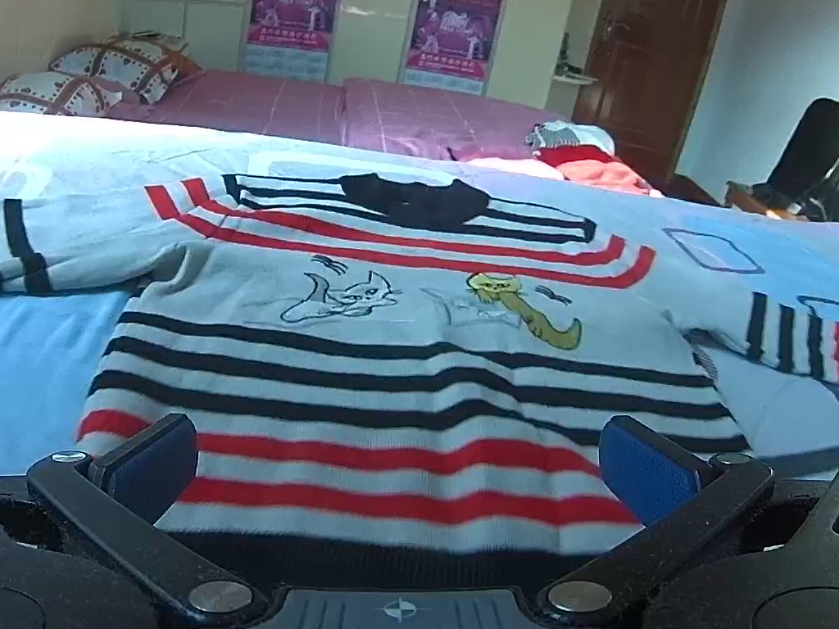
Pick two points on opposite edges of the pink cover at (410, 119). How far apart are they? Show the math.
Actual size ≈ 59.6 cm
Edges: (344, 110), (525, 137)
Apparent size = sqrt((525 - 344)^2 + (137 - 110)^2) = 183 px
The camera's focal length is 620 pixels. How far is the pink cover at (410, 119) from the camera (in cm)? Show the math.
Distance = focal length * actual size / apparent size = 620 * 59.6 / 183 = 201.9 cm
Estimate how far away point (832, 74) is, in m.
2.50
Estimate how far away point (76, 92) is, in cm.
128.8
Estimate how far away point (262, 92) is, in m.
2.10
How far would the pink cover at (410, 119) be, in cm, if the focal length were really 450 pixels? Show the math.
Distance = focal length * actual size / apparent size = 450 * 59.6 / 183 = 146.6 cm
